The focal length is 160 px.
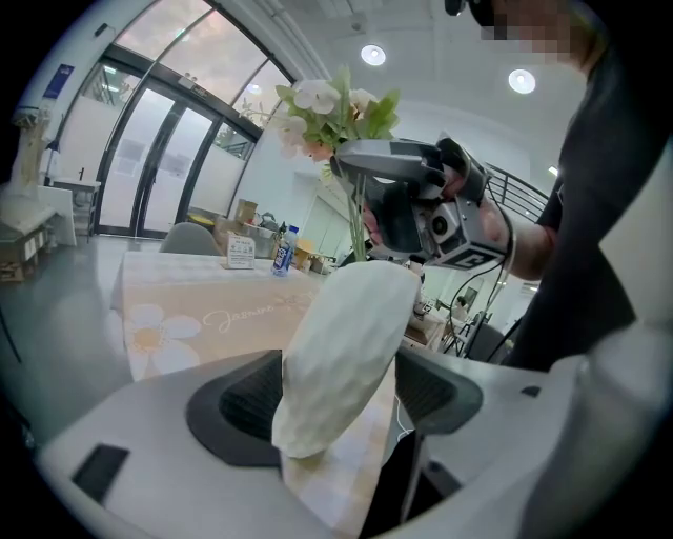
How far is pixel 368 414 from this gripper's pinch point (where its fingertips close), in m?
0.179

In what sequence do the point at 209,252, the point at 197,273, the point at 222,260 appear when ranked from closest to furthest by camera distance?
1. the point at 197,273
2. the point at 222,260
3. the point at 209,252

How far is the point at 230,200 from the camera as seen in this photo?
9.680ft

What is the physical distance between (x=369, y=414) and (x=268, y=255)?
13.923ft

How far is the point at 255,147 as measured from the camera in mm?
2777

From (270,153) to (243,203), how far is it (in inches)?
56.13

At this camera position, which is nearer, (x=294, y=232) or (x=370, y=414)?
(x=370, y=414)

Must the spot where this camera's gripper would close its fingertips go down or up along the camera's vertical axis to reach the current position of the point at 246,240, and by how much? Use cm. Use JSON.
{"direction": "up", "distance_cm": 16.2}

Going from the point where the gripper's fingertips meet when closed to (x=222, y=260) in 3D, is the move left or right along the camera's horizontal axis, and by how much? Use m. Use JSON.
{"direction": "left", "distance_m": 0.445}

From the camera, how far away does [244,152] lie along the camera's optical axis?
2.705m

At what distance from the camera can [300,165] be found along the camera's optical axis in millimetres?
3649

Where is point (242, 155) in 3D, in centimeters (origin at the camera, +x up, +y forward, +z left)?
(251.9, 270.4, 211.1)

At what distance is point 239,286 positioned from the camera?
0.406 metres

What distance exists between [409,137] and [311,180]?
2.895 meters

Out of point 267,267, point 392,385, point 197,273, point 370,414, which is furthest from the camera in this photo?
point 267,267

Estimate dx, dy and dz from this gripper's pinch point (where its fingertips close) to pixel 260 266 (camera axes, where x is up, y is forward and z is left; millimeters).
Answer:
(68, 528, 344)

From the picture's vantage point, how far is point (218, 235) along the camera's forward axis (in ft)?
8.096

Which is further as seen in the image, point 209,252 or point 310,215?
point 310,215

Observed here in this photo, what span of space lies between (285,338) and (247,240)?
41.3 centimetres

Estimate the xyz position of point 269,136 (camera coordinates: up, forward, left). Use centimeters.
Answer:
(296.5, 272.5, 152.9)

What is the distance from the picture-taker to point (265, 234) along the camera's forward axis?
11.406 feet

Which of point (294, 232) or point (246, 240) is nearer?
point (246, 240)

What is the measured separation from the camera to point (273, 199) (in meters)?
3.617

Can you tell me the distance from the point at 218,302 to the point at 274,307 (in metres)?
0.138

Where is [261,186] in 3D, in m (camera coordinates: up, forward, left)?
(1.920, 3.194, 1.785)

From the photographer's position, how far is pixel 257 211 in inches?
133.29

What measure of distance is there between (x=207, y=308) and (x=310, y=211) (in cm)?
513.8
